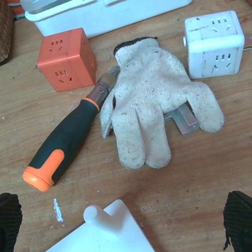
[request] Measure the sideways offset of the white plate at (104, 245) from the jaws. I need it in mm.
[reply] left 16
[request] Shift needed to aim at the upright peg at (92, 213), excluding any forward motion in mm?
[reply] left 21, down 60
[request] Tell me the along-axis distance from the gripper's tips to the white plate at (104, 245). I need it in mm. Leave out the unit.
[reply] 66
[request] up/down in my cam frame to face the white plate at (104, 245)
[reply] down
[request] 21 mm forward along the gripper axis — would that still leave it short of the upright peg at (92, 213)? True or false?
[reply] true
